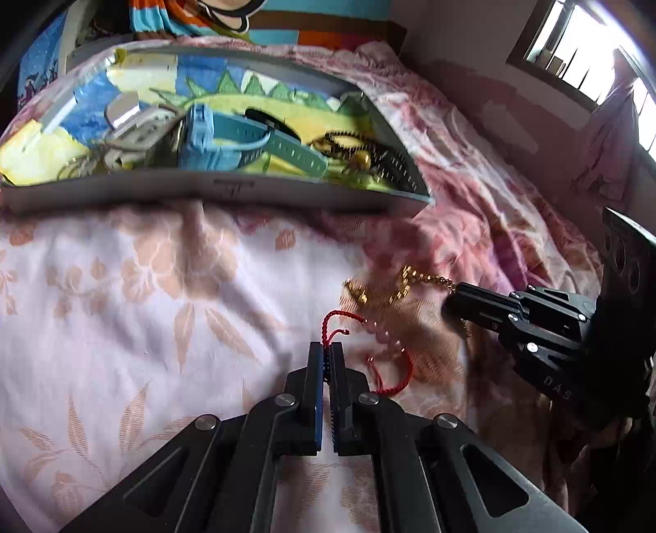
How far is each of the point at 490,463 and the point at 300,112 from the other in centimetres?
31.6

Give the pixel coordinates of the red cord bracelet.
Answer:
[390,361]

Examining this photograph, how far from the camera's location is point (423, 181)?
215mm

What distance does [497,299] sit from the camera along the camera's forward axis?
0.143 m

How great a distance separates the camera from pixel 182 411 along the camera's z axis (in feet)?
0.260

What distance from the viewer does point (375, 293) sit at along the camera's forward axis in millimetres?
169

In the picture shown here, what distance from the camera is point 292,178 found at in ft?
0.467

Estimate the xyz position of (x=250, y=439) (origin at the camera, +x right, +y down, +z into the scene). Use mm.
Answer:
(-22, 48, 57)

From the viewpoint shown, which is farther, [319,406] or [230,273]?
[230,273]

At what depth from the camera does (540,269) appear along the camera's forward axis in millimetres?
211

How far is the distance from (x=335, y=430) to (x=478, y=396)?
4.98 inches

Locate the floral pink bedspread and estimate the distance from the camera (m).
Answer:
(123, 295), 0.091 m

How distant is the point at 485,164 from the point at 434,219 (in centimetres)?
52.1

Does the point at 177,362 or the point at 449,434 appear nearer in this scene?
the point at 449,434

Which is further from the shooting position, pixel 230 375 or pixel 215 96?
pixel 215 96

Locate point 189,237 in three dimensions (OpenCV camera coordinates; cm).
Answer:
(-7.5, -1.7, 12.3)

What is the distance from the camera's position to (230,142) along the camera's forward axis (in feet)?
0.535

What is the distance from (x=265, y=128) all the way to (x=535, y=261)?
0.304 m

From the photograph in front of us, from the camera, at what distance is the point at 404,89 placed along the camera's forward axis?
93.4 centimetres
